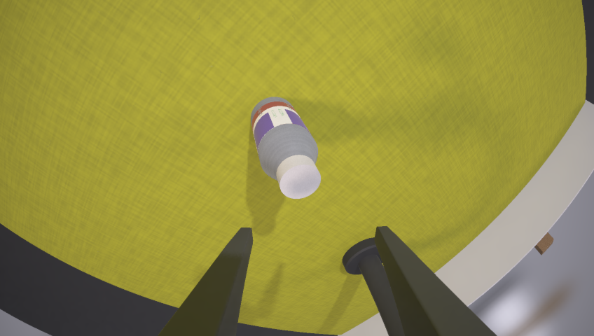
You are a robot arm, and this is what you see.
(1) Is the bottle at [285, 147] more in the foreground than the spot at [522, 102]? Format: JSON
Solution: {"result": true}
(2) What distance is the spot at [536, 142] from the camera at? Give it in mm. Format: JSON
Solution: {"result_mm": 458}
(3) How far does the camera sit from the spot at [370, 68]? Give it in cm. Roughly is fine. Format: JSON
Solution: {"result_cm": 27}
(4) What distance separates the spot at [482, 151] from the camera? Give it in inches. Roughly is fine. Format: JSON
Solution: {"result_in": 16}
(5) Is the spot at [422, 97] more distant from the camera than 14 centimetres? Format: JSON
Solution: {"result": true}
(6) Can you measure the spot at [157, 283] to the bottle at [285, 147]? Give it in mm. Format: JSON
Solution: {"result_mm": 374}
